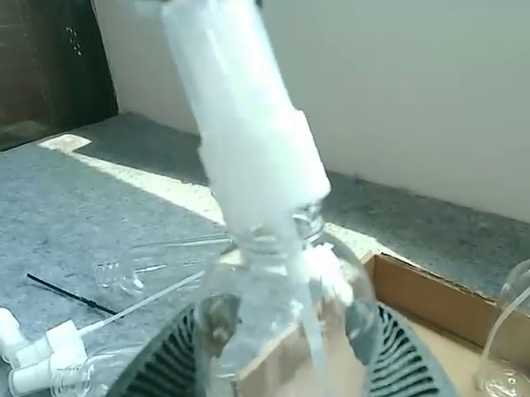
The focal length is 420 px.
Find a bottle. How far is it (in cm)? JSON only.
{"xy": [149, 267], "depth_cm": 36.9}
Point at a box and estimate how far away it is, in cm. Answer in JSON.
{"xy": [450, 318], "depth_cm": 29.2}
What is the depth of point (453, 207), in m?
0.455
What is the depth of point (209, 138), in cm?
9.0
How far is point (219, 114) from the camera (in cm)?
8.7
